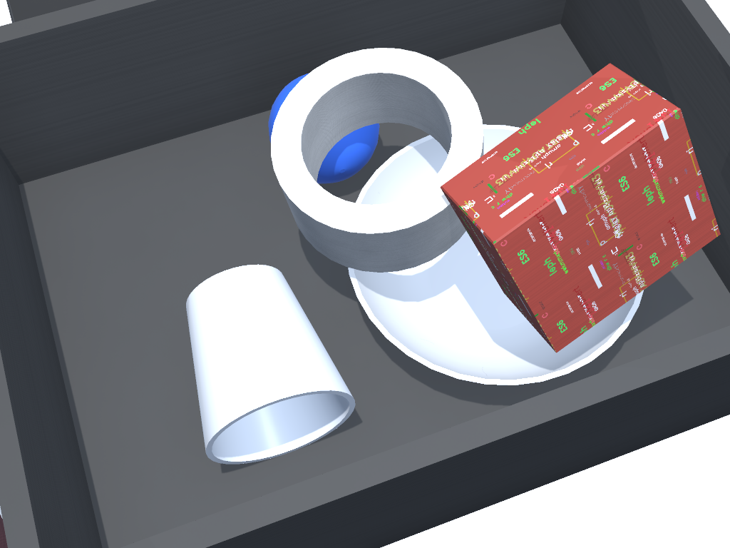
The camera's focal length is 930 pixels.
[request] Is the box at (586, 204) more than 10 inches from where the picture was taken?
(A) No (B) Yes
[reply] B
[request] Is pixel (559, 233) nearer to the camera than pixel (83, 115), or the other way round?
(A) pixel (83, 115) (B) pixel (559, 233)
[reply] B
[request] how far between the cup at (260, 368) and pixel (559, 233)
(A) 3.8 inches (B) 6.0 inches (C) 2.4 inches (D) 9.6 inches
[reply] B
